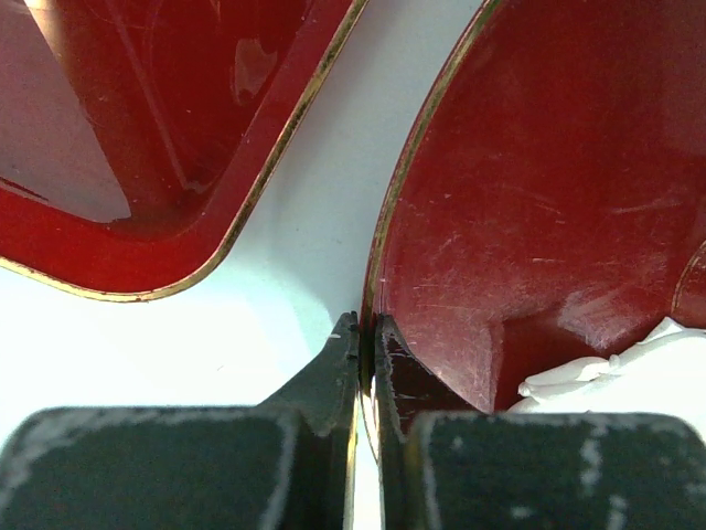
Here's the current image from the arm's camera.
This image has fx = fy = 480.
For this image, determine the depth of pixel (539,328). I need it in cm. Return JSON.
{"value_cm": 15.7}
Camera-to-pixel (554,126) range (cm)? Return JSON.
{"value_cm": 12.9}
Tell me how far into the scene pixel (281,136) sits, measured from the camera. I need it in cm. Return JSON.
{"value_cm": 10.8}
